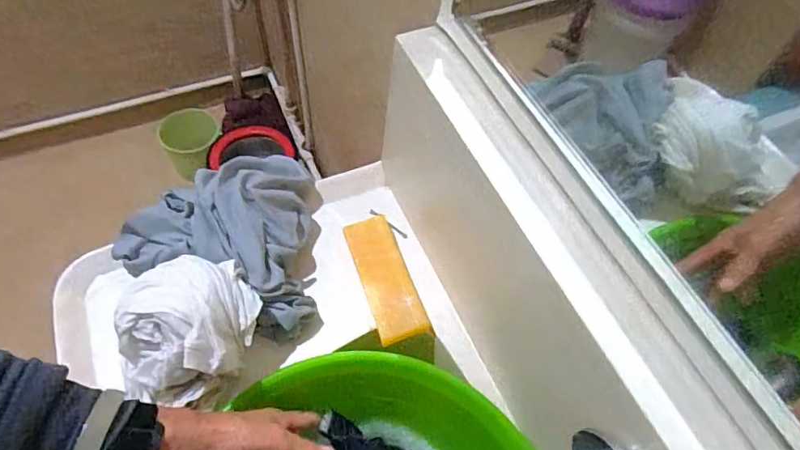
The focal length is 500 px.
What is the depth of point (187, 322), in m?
0.439
